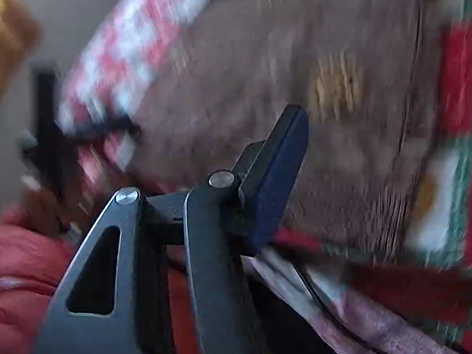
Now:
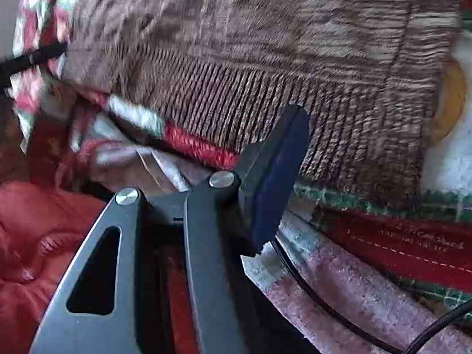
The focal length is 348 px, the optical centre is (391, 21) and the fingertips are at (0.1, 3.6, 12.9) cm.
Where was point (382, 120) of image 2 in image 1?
[382, 206]
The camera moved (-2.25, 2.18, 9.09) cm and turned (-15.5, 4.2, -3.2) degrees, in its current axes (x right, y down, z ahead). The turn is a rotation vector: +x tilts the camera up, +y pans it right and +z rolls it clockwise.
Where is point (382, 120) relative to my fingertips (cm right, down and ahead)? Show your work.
Same point in image 1: (382, 206)
Lens distortion: large, but it has little effect on this depth
Corrected for the turn = (382, 206) rotated by (15.5, -4.2, 3.2) degrees = (351, 97)
Parallax in x = 351 − 382 = -31 px
Pixels from centre = 351 − 391 = -40 px
Depth = (focal length × move right − pixels from centre × move ahead) ÷ parallax = (348 × (-2.25) − (-40) × 9.09) ÷ (-31) = (-783 − (-363.6)) ÷ (-31) = -419.4 ÷ (-31) = 13.5 cm
Right of the camera = (x − centre x) × depth ÷ focal length = (382 − 391) × 13.5 ÷ 348 = -0.3 cm
Down from the camera = (y − centre y) × depth ÷ focal length = (120 − 21) × 13.5 ÷ 348 = 3.8 cm
From the fingertips = (right, down, depth) − fingertips = (-0.3, 3.8, 13.5) − (0.1, 3.6, 12.9) = (-0.4, 0.2, 0.6) cm
If I closed now, would that point be between the fingertips? yes
